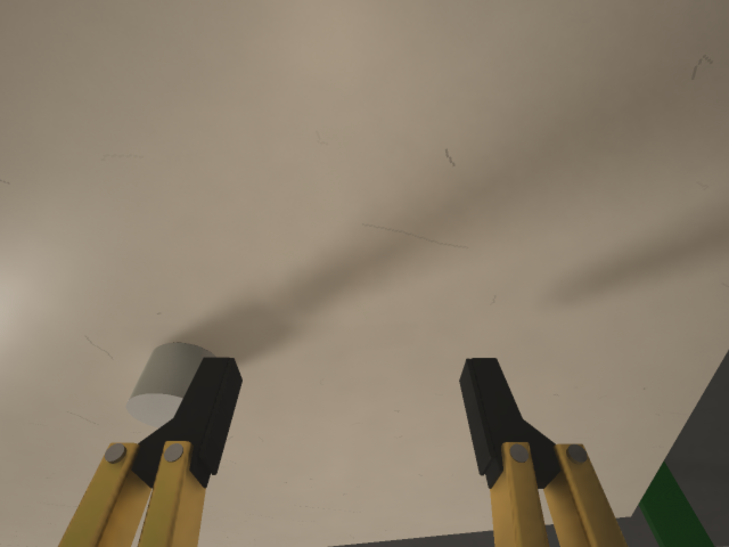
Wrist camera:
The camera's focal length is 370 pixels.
> From the camera's point of view, which is nearer: the spot at pixel (661,498) or the cap at (164,382)?
The cap at (164,382).
> Quick one: how much further out is the spot at pixel (616,366) than the spot at pixel (226,130)?
6.9 centimeters.
> Can you tell me whether the spot at pixel (689,472) or the spot at pixel (251,357) is closer to the camera?
The spot at pixel (251,357).
